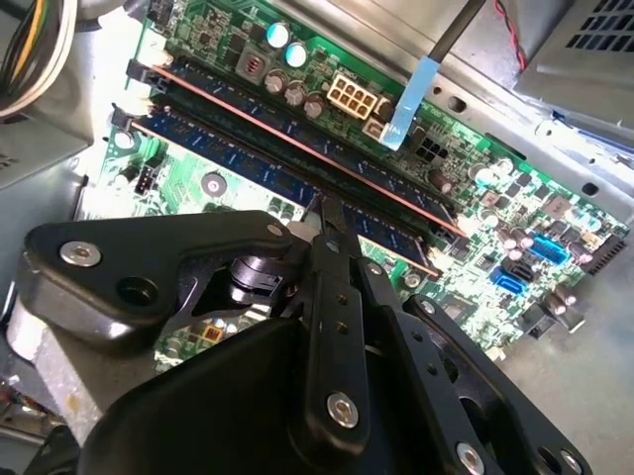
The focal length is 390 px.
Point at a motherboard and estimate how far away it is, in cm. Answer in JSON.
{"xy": [263, 118], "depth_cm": 14.4}
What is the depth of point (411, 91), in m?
0.150
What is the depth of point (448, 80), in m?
0.174
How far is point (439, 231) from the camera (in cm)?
18.0
